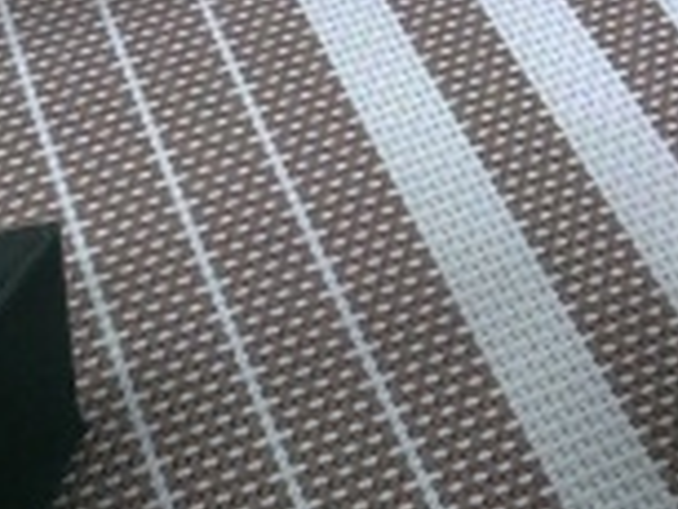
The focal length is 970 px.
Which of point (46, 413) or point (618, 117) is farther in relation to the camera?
point (618, 117)

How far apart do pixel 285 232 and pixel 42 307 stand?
38 millimetres

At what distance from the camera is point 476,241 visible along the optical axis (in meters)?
0.114

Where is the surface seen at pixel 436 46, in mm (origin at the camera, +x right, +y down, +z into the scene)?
(13, -28, 129)

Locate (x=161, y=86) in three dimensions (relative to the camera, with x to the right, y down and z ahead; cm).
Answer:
(-2.3, -2.2, 12.5)

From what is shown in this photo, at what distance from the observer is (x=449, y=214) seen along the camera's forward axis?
0.116m

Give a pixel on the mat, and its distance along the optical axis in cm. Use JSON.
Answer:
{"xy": [321, 126], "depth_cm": 12.2}

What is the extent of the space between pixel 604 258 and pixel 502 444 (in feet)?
0.087

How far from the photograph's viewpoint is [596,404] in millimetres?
104

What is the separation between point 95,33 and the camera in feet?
0.426

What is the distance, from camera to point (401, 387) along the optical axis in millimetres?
105

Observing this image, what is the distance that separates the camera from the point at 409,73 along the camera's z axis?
0.127 metres

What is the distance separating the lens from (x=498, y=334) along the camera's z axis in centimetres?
10.8

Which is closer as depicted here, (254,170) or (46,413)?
(46,413)

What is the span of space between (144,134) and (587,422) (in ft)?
0.209

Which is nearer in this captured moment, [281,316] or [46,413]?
[46,413]

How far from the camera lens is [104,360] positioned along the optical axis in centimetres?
10.7
